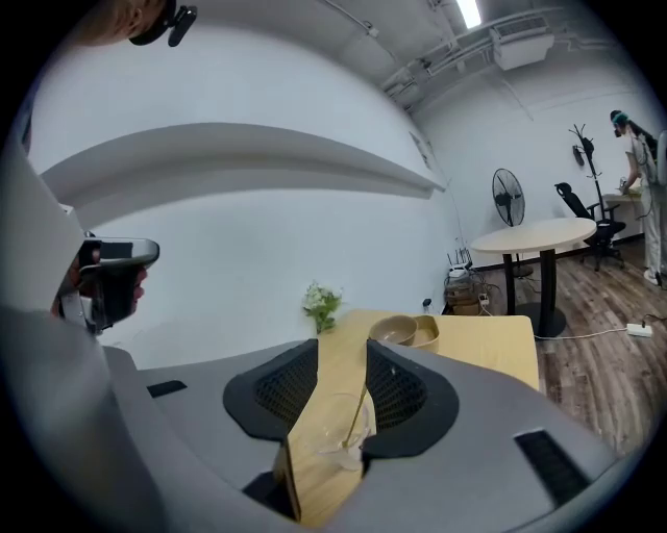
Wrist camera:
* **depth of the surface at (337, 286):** 26.1in.
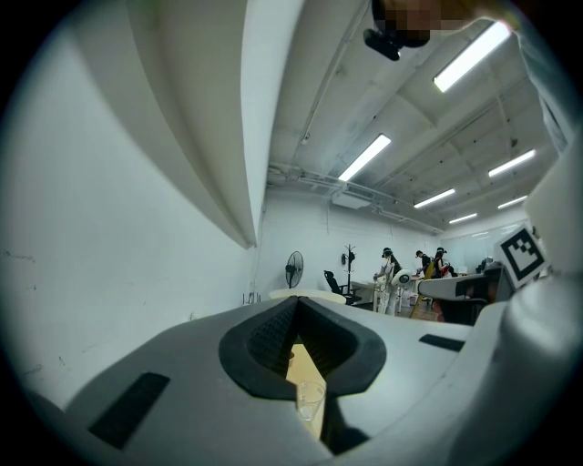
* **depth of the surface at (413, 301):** 116.8in.
